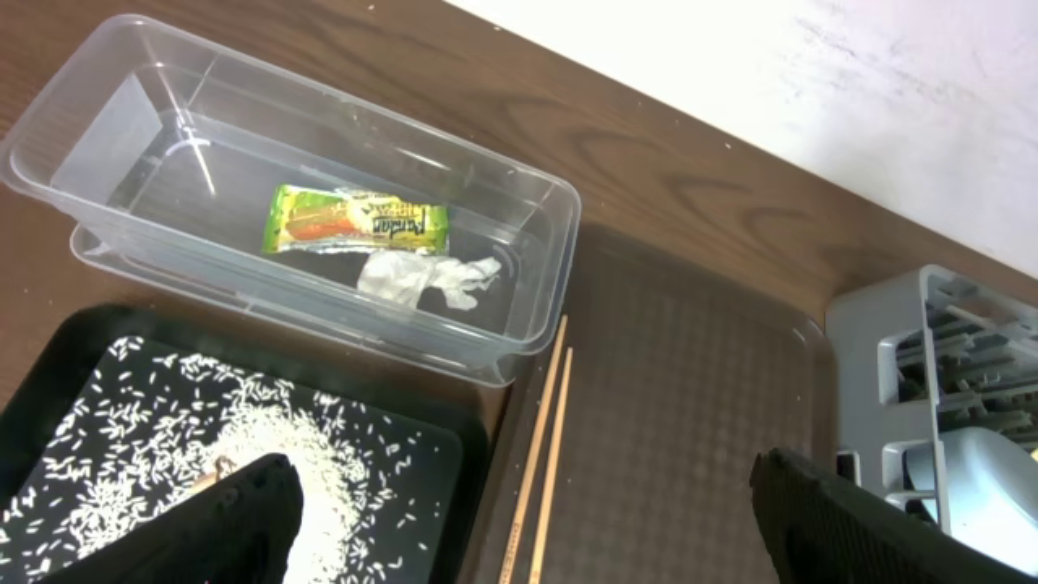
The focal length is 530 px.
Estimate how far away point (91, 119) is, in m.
0.32
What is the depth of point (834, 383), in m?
0.50
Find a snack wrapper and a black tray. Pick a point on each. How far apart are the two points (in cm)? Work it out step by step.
Snack wrapper: pixel (351, 219), depth ≈ 41.0 cm
Black tray: pixel (99, 325), depth ≈ 34.4 cm
Difference across the image ≈ 16.5 cm
Depth difference = 41.0 - 34.4 = 6.6 cm
Distance = sqrt(difference across the image^2 + depth difference^2) = sqrt(16.5^2 + 6.6^2) = 17.8 cm
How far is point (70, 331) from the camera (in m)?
0.34
